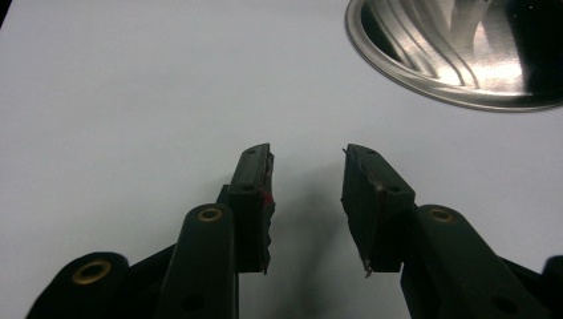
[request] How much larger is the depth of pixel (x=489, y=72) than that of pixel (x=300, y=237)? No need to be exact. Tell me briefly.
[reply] It's 4 centimetres farther away.
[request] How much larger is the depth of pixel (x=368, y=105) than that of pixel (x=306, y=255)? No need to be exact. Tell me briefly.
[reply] It's 4 centimetres farther away.
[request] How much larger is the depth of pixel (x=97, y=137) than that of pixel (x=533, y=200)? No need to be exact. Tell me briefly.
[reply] It's 3 centimetres farther away.
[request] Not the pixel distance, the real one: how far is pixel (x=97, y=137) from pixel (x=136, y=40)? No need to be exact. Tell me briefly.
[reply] approx 8 centimetres
